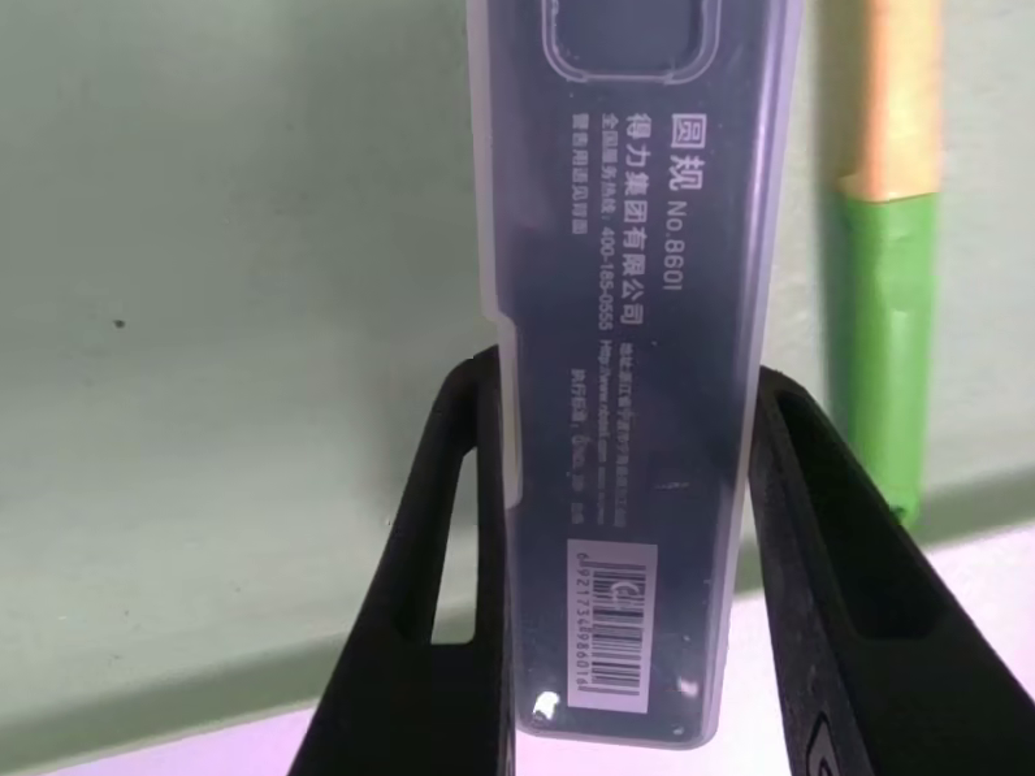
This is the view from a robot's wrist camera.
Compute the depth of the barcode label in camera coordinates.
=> Roughly 143 millimeters.
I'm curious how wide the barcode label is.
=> The barcode label: about 15 millimeters.
